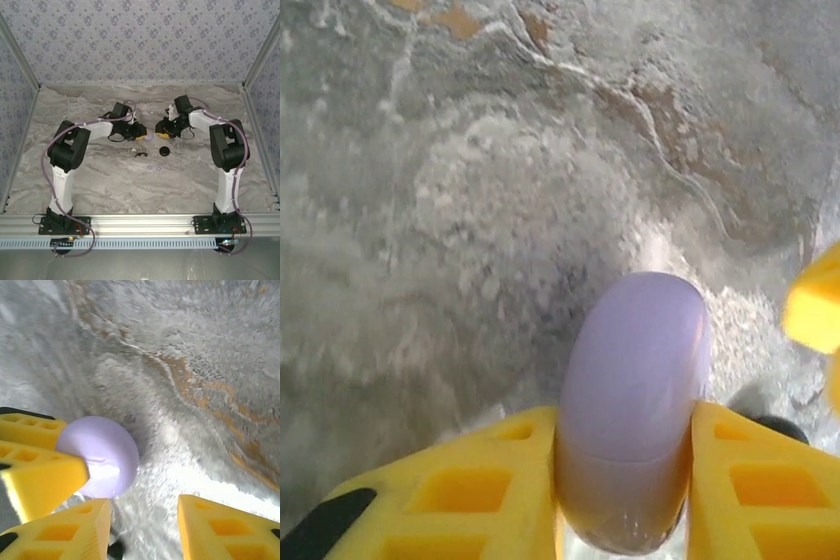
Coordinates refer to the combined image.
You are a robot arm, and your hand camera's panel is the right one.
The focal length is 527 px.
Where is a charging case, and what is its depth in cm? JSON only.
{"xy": [633, 387], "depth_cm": 7.6}
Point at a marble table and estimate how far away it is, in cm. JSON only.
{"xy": [379, 186], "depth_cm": 7.7}
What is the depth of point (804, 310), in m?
0.14
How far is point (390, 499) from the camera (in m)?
0.06
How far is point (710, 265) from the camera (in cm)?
15.1
